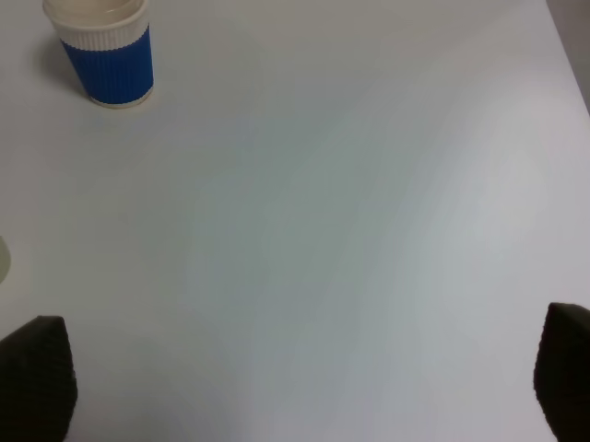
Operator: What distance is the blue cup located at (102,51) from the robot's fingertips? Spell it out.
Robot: Thirty-six centimetres
